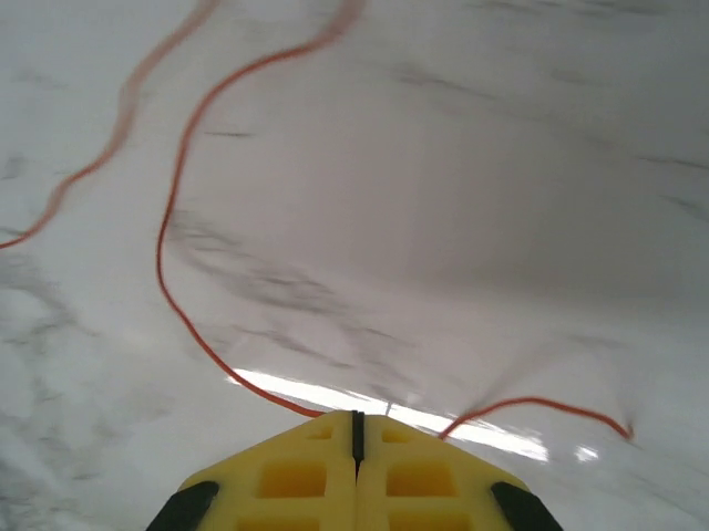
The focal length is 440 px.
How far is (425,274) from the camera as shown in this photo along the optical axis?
0.461ft

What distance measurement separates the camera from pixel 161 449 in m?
0.18

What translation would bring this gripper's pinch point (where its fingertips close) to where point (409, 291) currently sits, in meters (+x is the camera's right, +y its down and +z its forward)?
(0.017, -0.028, 0.050)

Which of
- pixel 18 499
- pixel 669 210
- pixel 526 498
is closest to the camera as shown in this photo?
pixel 526 498

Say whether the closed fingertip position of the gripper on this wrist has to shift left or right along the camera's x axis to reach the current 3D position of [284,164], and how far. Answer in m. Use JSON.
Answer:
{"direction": "left", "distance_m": 0.024}

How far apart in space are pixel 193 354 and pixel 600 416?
0.472 ft

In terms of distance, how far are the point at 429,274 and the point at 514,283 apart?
26 millimetres

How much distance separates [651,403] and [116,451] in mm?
206

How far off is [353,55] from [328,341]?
9.4 centimetres

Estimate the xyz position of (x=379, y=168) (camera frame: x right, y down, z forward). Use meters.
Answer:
(0.008, -0.032, 0.139)

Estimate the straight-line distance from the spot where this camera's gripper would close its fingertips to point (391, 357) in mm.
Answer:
56

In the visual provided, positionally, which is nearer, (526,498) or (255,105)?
(526,498)

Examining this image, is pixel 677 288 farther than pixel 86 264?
No

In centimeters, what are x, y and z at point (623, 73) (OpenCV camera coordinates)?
(7.3, -5.3, 11.7)

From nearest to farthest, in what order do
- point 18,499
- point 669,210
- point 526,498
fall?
point 526,498 < point 669,210 < point 18,499

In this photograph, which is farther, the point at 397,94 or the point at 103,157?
the point at 103,157

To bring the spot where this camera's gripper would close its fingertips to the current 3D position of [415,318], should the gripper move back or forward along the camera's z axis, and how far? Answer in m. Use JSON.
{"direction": "forward", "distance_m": 0.050}

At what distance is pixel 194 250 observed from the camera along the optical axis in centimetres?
16.3

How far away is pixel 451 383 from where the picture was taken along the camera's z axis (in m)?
0.14

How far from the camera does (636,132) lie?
118 mm

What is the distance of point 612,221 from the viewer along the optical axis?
0.405ft

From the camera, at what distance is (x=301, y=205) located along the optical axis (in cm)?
14.8

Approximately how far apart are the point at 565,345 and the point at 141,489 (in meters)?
0.18

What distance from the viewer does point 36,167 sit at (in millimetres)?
178

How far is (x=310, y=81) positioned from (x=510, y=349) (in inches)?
4.20

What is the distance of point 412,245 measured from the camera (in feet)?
0.46

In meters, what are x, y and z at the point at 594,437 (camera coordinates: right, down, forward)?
(0.074, 0.052, 0.134)
